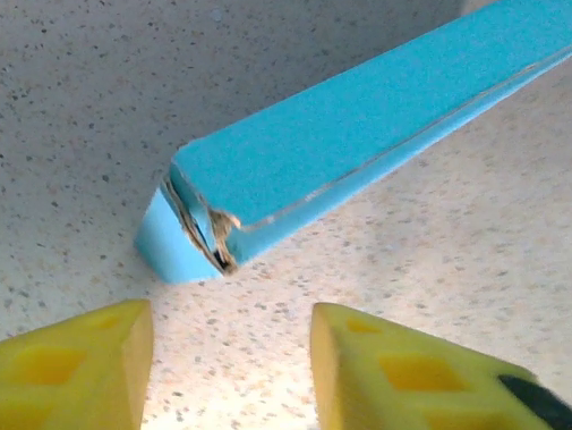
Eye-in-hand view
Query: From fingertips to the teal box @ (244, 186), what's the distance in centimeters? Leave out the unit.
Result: 3.0
